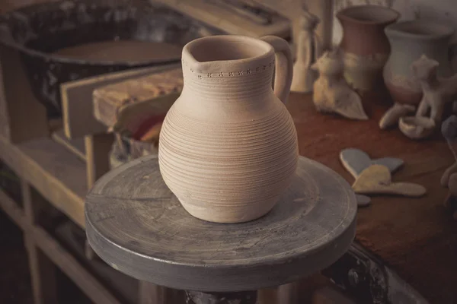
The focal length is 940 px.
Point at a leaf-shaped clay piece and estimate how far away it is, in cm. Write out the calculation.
Location: (384, 183)
Opposite edges: (356, 179), (426, 191)
Apparent size = sqrt((426 - 356)^2 + (191 - 179)^2) = 71 px
Physical size ≈ 8.5 cm
Distance = focal length * physical size / apparent size = 940 * 8.5 / 71 = 112.5 cm
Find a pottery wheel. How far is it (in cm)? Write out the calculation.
Location: (213, 247)
Opposite edges: (87, 229), (353, 233)
Apparent size = sqrt((353 - 87)^2 + (233 - 229)^2) = 266 px
Physical size ≈ 26.3 cm
Distance = focal length * physical size / apparent size = 940 * 26.3 / 266 = 92.9 cm
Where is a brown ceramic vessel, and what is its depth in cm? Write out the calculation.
Location: (365, 43)
Opposite edges: (362, 90), (368, 5)
Apparent size = sqrt((368 - 362)^2 + (90 - 5)^2) = 85 px
Physical size ≈ 12.3 cm
Distance = focal length * physical size / apparent size = 940 * 12.3 / 85 = 136.0 cm
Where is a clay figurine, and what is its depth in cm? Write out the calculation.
Location: (306, 54)
Opposite edges: (302, 92), (311, 14)
Apparent size = sqrt((311 - 302)^2 + (92 - 14)^2) = 79 px
Physical size ≈ 11.8 cm
Distance = focal length * physical size / apparent size = 940 * 11.8 / 79 = 140.4 cm
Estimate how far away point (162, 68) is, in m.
1.459
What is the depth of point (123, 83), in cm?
139.5
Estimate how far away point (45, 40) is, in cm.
170.3
